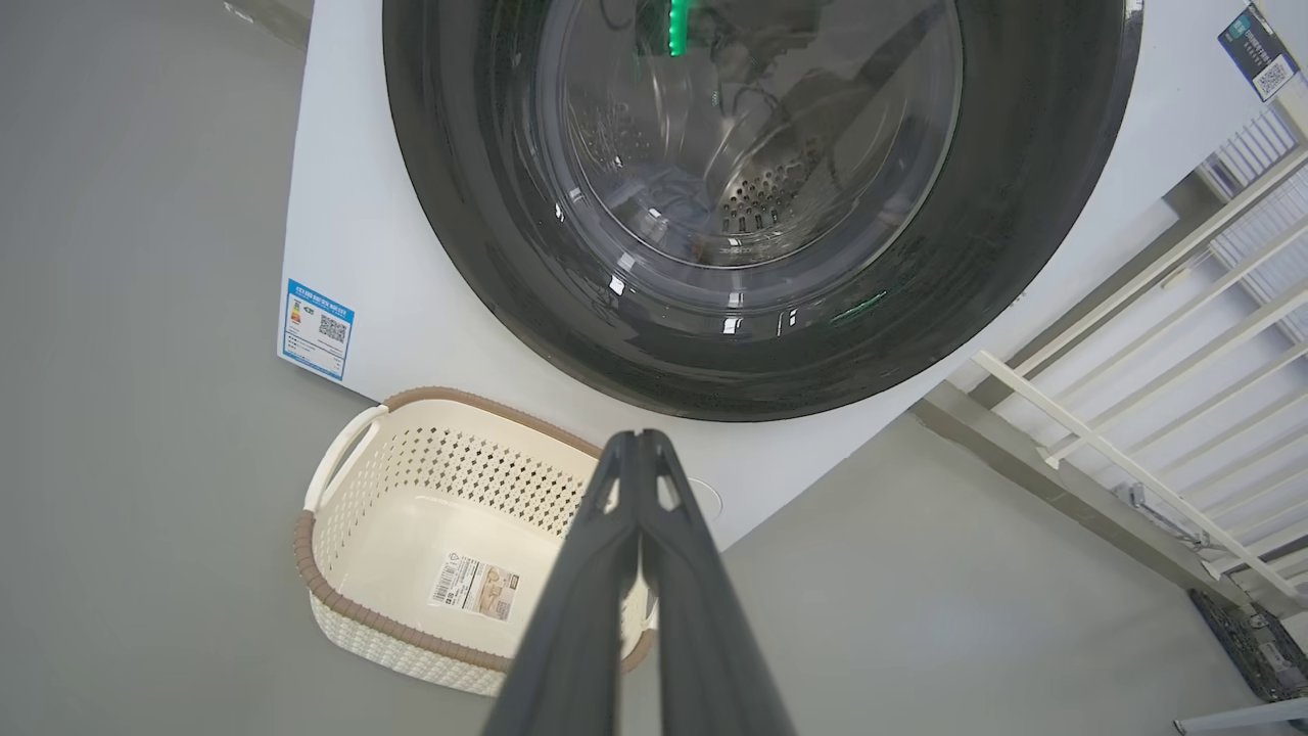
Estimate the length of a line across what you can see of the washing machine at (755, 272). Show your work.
Physical size ~ 65.7 cm
Opposite edges: (283, 272), (1070, 272)
Size in the image = 1070 - 283 = 787 px
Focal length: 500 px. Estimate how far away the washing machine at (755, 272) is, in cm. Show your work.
Distance = focal length * physical size / size in the image = 500 * 65.7 / 787 = 41.7 cm
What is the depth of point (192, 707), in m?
0.314
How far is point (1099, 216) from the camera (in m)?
0.339
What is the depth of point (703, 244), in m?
0.401
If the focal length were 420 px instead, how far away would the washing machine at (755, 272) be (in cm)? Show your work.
Distance = focal length * physical size / size in the image = 420 * 65.7 / 787 = 35.1 cm
